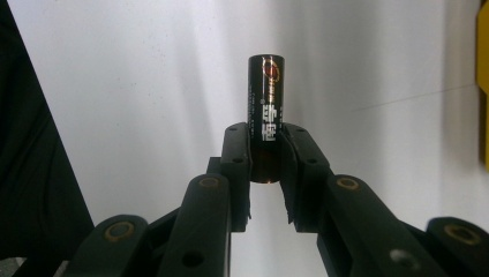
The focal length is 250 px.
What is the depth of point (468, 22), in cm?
17.7
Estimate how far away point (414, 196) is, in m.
0.205
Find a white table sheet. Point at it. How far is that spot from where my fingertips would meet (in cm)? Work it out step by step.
Where the fingertips would meet: at (263, 153), depth ~ 11.2 cm
White table sheet: at (143, 87), depth ~ 17.3 cm
Ahead = object depth - fingertip depth = 17.3 - 11.2 = 6.1 cm
Right of the fingertips ~ -7.8 cm
Down from the fingertips ~ -4.2 cm
Straight-line distance = sqrt(ahead**2 + right**2 + down**2) = sqrt(6.1**2 + (-7.8)**2 + (-4.2)**2) = 10.8 cm
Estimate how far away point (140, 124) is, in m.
0.178
